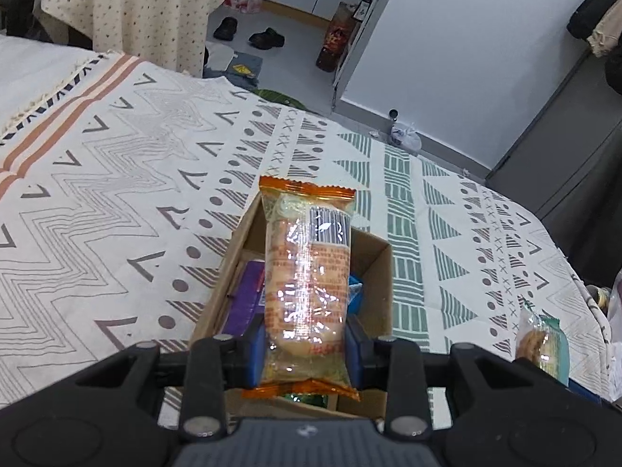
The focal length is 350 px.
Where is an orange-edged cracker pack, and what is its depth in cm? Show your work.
Location: (309, 220)
Edges: (302, 393), (306, 182)
Size in pixels = √((306 − 302)² + (393 − 182)²) = 211 px
Actual size ≈ 9.5 cm
Depth = focal length × actual size / size in pixels = 350 × 9.5 / 211 = 15.8 cm
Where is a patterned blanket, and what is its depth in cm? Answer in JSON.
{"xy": [82, 240], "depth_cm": 35.2}
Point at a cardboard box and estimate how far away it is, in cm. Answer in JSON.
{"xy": [369, 252], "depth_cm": 38.7}
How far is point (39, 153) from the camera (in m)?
0.40
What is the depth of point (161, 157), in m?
0.48
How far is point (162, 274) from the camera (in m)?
0.36
